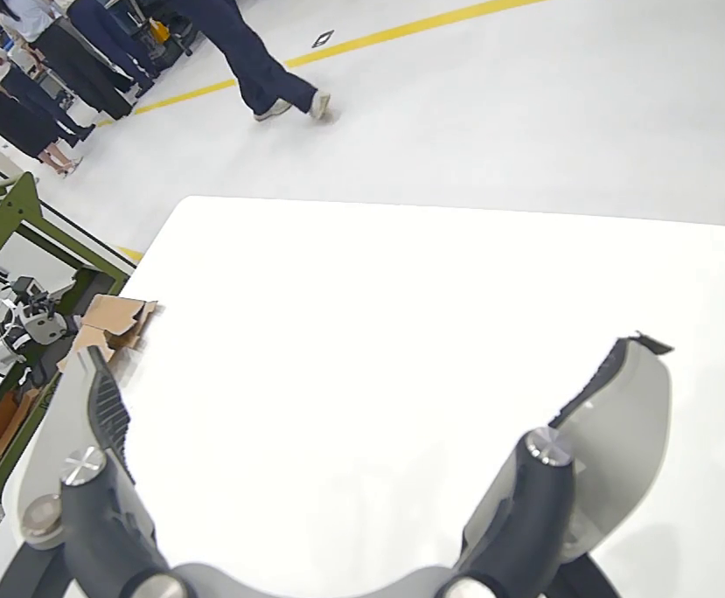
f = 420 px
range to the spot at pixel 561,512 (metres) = 0.070
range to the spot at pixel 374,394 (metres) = 0.364
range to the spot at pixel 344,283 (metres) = 0.449
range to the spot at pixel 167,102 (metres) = 3.263
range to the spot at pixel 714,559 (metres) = 0.211
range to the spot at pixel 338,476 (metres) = 0.340
